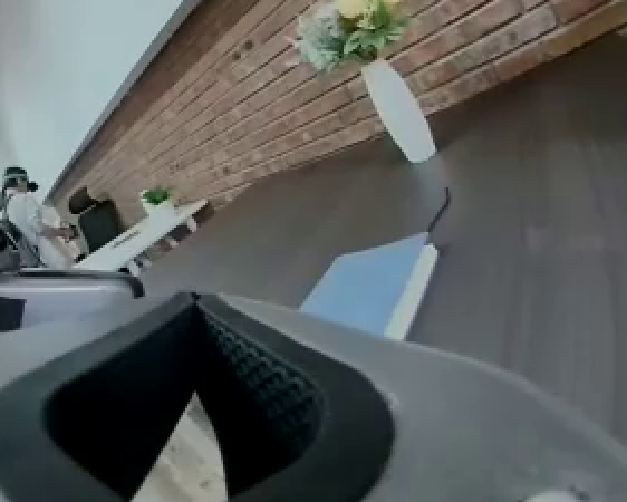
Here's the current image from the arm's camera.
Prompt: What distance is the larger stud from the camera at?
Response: I can't spot any larger stud.

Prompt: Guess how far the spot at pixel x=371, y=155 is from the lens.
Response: about 847 millimeters

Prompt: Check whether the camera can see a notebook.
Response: yes

